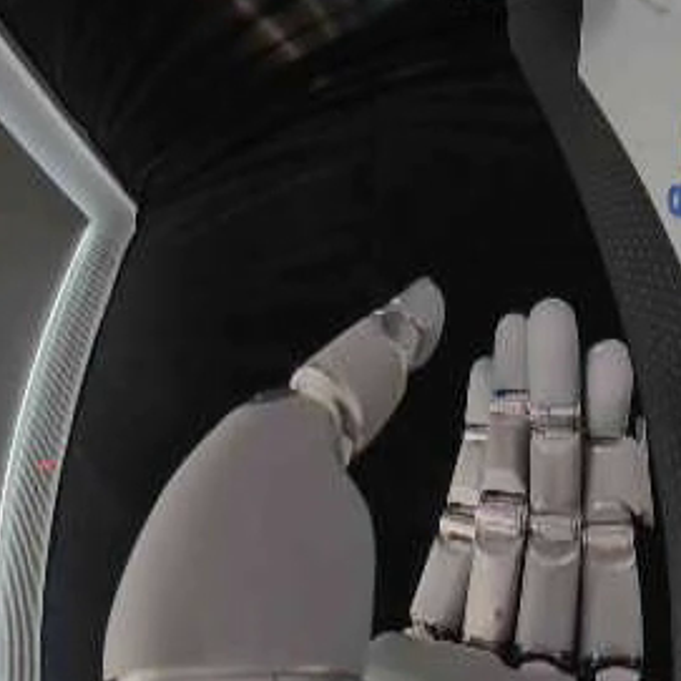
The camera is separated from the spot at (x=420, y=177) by 912 mm.
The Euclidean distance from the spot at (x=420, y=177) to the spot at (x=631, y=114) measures 739 mm.
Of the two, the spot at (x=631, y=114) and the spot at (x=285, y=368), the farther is the spot at (x=285, y=368).
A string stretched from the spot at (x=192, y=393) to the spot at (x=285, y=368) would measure 328 mm.
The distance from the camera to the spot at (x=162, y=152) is 1437 mm.
